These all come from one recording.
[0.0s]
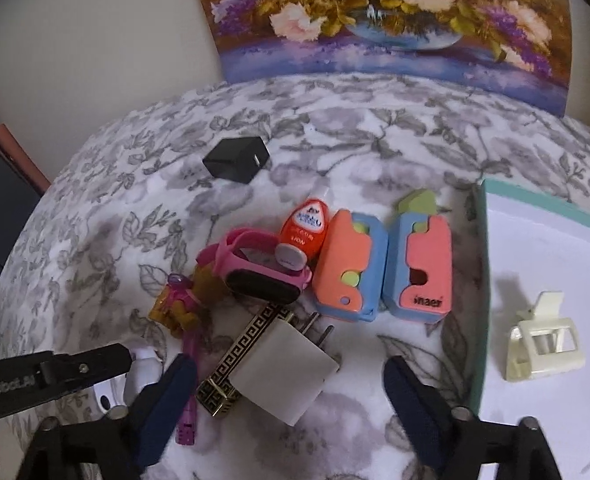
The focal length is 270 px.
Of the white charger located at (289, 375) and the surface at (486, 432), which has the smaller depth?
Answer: The surface at (486, 432).
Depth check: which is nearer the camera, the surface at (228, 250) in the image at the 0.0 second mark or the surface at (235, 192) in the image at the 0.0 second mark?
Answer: The surface at (228, 250) in the image at the 0.0 second mark.
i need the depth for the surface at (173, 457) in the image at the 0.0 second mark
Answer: About 12.5 centimetres.
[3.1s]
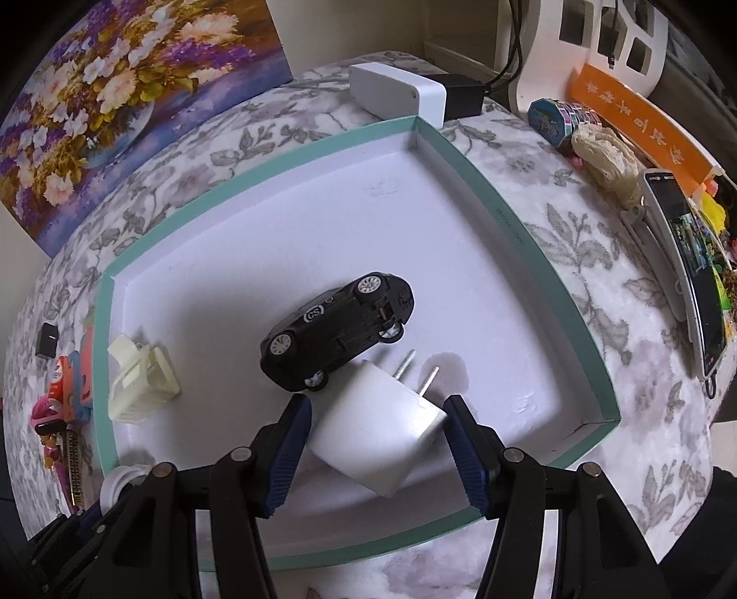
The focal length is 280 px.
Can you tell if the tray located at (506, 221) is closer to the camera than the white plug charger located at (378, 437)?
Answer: No.
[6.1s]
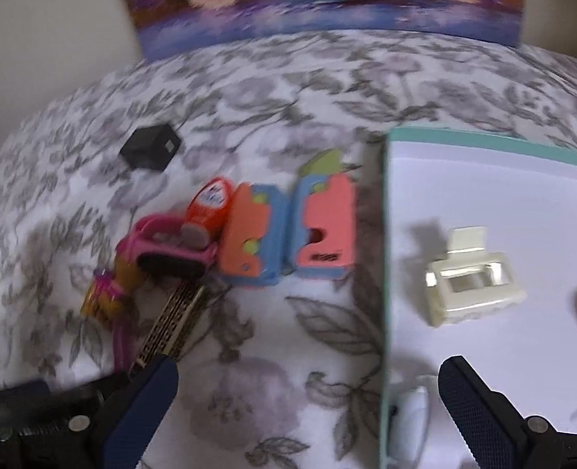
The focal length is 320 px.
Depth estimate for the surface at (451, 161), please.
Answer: About 21.8 centimetres.
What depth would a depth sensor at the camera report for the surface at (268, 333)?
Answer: About 18.2 centimetres.
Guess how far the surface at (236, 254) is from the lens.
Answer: About 19.0 centimetres.
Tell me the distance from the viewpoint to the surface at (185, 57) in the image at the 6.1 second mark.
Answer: About 41.5 centimetres.
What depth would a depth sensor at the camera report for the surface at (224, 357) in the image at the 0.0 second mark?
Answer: About 14.8 centimetres.
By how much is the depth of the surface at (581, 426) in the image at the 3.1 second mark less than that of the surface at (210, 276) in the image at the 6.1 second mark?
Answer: 9.4 centimetres.
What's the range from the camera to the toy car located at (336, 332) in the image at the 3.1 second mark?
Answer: About 11.6 centimetres.
